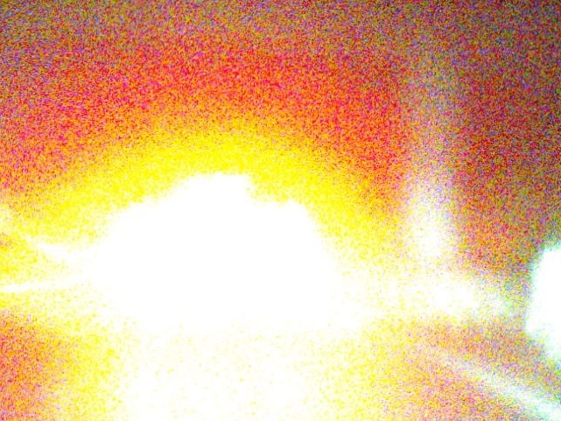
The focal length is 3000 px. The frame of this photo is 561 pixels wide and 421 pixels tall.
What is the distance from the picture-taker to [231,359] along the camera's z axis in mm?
29887

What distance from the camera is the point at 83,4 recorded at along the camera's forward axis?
51655 mm

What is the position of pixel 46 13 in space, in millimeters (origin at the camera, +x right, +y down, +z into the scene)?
(-4003, -3356, 51631)

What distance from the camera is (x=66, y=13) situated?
51.9 m

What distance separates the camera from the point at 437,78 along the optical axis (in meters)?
59.7

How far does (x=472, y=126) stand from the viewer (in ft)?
197

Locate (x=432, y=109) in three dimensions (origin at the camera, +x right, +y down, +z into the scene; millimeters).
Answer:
(3042, -1992, 59762)

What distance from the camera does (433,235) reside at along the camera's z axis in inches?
2357

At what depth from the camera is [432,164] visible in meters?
59.7

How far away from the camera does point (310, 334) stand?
2985cm

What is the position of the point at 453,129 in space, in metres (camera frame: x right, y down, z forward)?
(3.45, -1.61, 59.71)

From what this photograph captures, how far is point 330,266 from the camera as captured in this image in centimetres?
2983
